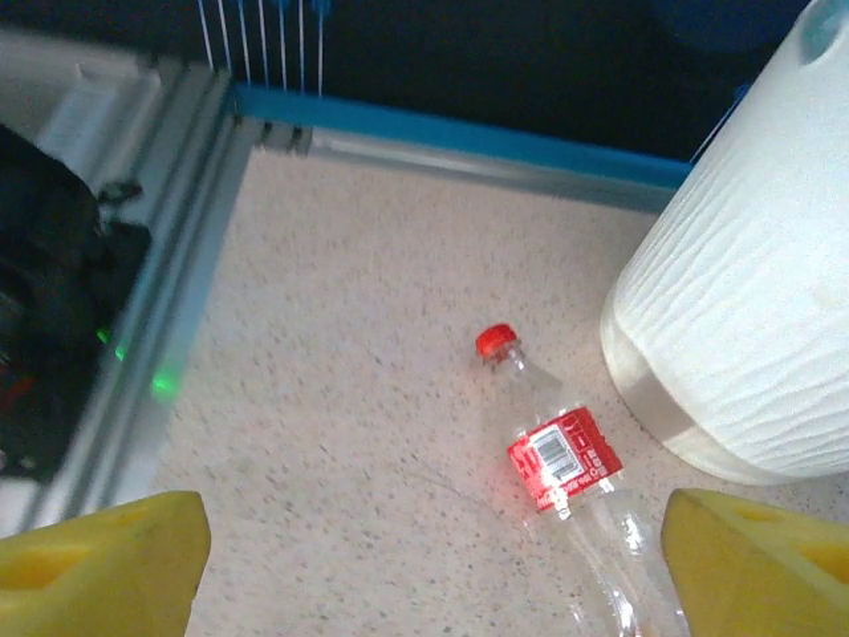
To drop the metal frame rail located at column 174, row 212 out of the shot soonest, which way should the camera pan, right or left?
Right
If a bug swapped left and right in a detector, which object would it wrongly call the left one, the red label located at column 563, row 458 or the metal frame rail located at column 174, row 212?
The red label
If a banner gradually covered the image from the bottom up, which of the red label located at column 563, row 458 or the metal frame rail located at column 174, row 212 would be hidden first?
The red label
